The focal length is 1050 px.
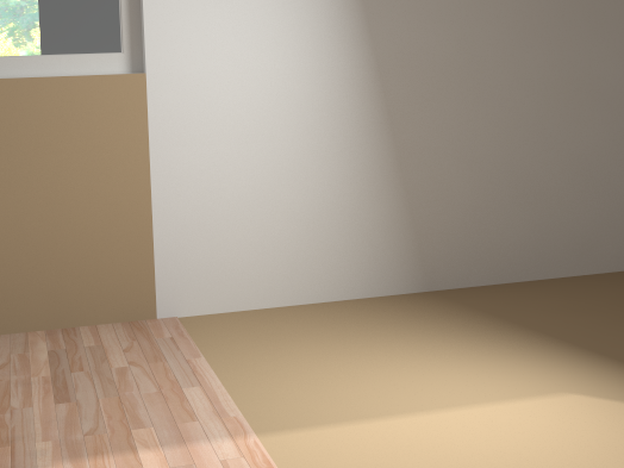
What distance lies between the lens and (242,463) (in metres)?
3.65

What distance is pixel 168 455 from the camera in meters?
3.75

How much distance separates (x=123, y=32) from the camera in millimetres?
5455

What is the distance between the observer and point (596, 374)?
176 inches

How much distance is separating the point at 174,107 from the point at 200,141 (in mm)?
226

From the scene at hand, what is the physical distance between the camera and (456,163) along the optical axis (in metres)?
6.00

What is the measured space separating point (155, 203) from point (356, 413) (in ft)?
6.42

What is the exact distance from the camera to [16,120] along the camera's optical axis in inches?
208

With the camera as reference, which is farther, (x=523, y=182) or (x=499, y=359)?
(x=523, y=182)

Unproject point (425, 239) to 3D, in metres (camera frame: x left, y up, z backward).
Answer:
(-0.65, -0.03, -6.02)

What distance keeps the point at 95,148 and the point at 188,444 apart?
209 centimetres

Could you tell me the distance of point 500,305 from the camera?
5.69 metres

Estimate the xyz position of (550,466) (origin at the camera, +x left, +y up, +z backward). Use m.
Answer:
(-0.79, -0.76, -3.53)

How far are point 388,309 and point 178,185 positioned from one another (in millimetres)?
1310

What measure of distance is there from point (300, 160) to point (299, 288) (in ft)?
2.34

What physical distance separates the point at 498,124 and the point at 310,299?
1.48 m

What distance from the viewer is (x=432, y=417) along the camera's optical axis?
4030mm

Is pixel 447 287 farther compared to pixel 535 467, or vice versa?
pixel 447 287

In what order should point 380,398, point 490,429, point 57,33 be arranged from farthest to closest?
point 57,33, point 380,398, point 490,429

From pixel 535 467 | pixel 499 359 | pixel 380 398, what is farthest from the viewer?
pixel 499 359

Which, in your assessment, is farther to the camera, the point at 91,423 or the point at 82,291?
the point at 82,291

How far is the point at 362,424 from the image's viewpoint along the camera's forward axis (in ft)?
13.1

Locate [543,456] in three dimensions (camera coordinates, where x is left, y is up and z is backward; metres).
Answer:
(-0.78, -0.75, -3.61)
